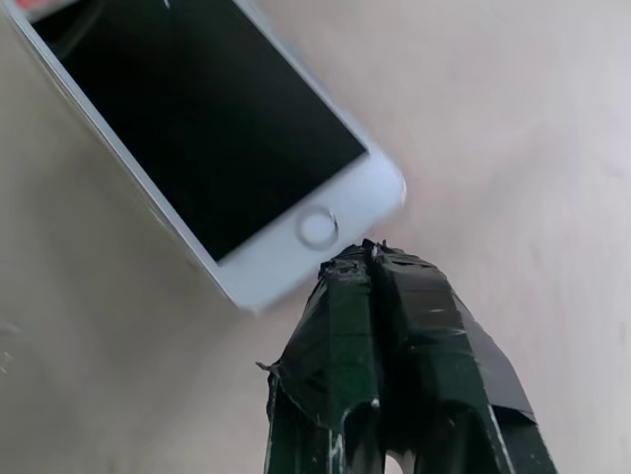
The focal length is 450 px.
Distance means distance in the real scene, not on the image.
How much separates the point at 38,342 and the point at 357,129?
0.10 m

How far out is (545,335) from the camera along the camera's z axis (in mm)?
120

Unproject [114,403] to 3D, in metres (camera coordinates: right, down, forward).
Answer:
(-0.046, 0.039, 0.104)

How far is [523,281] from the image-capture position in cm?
12.3

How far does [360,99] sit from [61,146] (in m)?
0.08

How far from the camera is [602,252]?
0.13 metres

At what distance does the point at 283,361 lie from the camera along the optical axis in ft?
0.22

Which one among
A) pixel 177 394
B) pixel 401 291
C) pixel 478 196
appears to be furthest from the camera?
pixel 478 196

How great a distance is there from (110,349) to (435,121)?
0.11 m

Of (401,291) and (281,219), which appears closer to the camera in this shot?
(401,291)

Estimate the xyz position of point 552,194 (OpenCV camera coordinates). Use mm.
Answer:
(71, -13, 131)

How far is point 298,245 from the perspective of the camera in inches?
4.35

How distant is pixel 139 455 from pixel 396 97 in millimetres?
115

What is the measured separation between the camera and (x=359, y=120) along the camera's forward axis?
12.6 centimetres

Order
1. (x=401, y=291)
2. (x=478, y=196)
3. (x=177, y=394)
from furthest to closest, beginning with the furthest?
(x=478, y=196), (x=177, y=394), (x=401, y=291)

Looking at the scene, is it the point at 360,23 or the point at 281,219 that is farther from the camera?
the point at 360,23

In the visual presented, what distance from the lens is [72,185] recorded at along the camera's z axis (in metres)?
0.11

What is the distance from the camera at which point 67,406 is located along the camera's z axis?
0.337ft

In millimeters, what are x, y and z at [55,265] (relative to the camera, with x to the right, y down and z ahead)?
(-63, 7, 109)

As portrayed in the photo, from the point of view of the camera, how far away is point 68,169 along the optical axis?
11.4cm

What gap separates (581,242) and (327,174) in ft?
0.26

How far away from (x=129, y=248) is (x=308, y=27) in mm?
81
